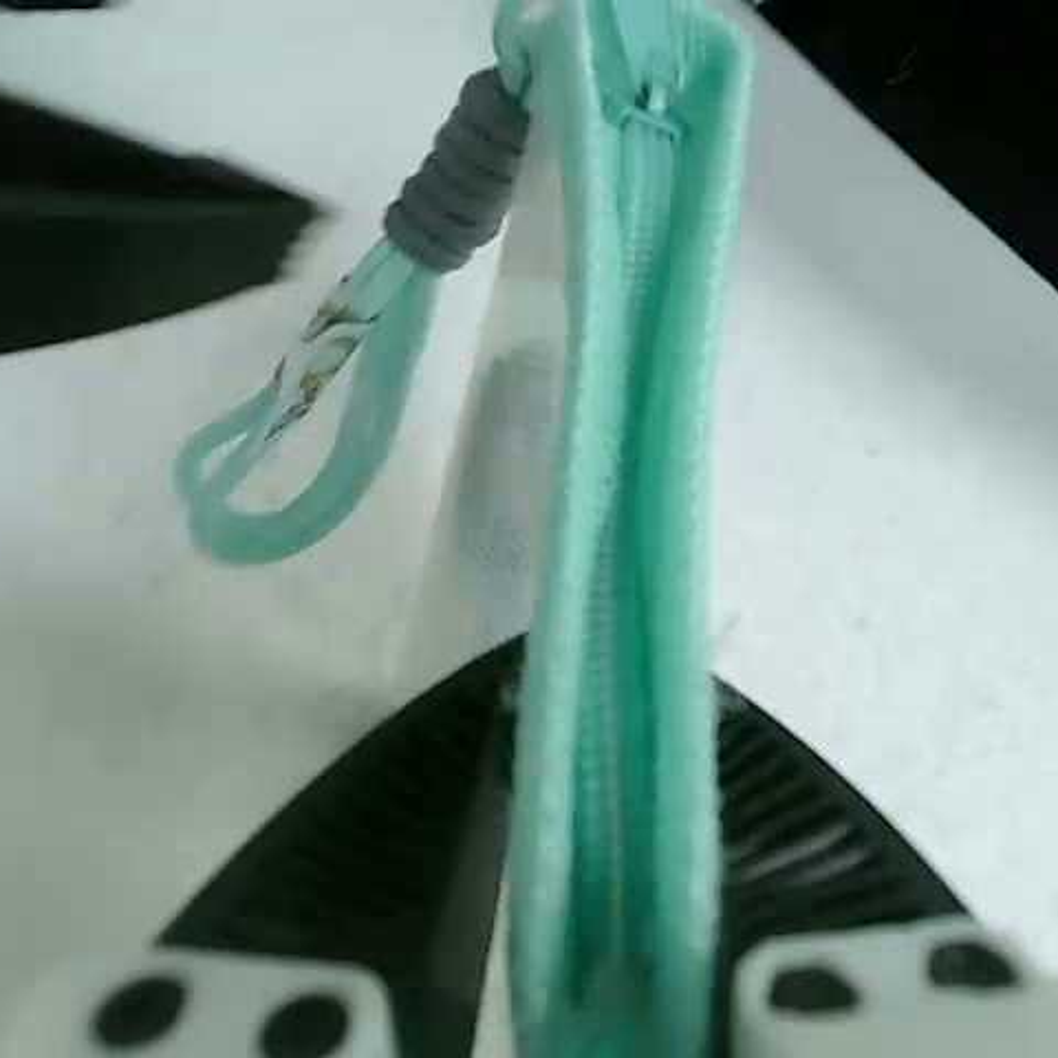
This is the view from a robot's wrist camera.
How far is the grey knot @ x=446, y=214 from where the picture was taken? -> 14.9cm
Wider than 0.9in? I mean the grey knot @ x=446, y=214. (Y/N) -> N
